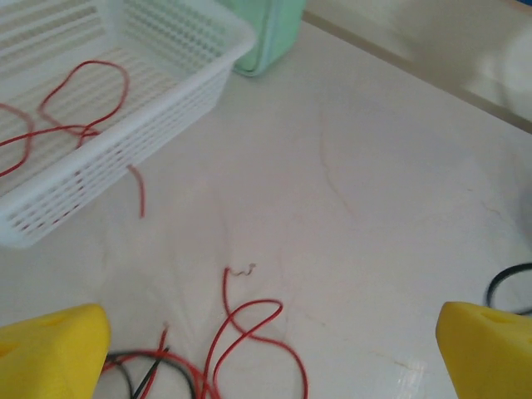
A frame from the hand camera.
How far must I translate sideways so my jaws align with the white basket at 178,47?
11.8 cm to the left
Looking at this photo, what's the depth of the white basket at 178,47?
Around 41.8 cm
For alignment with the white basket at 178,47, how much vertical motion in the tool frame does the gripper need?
6.6 cm up
